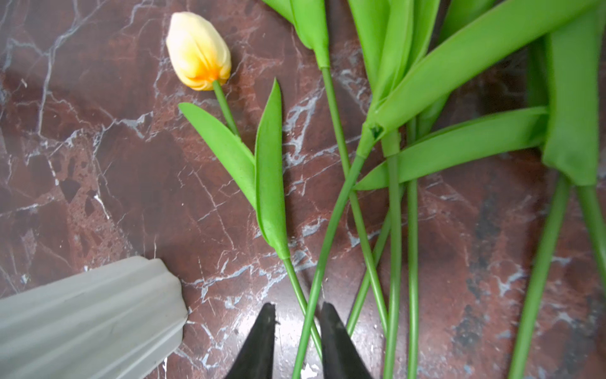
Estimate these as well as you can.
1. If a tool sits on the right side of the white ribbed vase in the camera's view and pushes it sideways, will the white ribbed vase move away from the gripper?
yes
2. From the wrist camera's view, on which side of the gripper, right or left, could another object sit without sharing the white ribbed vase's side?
right
